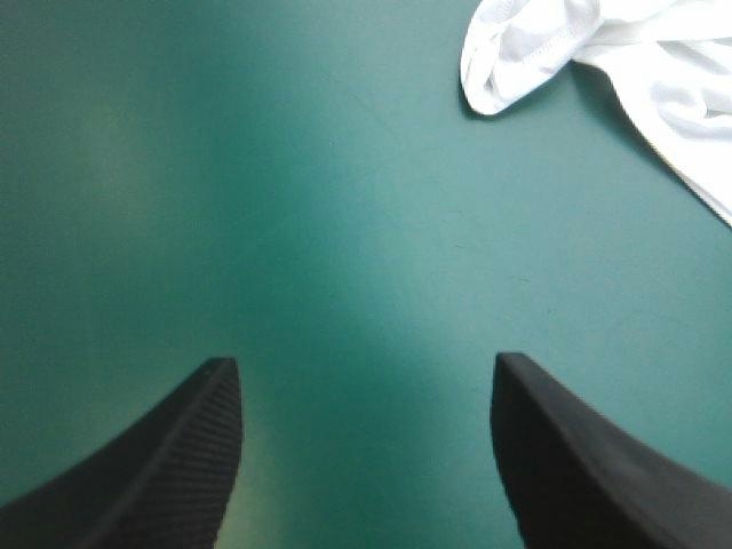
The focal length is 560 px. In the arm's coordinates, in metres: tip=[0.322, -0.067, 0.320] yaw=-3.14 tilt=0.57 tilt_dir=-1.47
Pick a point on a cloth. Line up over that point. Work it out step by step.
Cloth: at (661, 50)
Going straight down, the gripper lands at: (391, 373)
Error right in the image ≈ 0.180 m
Error up in the image ≈ 0.198 m
Image right, in the arm's axes = (cos(yaw), sin(yaw)) = (cos(-3.14), sin(-3.14)) = (-1.000, -0.002)
Image up, in the arm's axes = (-sin(yaw), cos(yaw)) = (0.002, -1.000)
Move = error right × image right + error up × image up = 0.180 × (-1.000, -0.002) + 0.198 × (0.002, -1.000) = (-0.180, -0.198) m
Target = tip + move = (0.322, -0.067) + (-0.180, -0.198) = (0.142, -0.265) m
Length of the move = √((-0.180)² + (-0.198)²) = 0.268 m
Lined up before moving (within 0.02 m)? 0.268 ≥ 0.02, so no
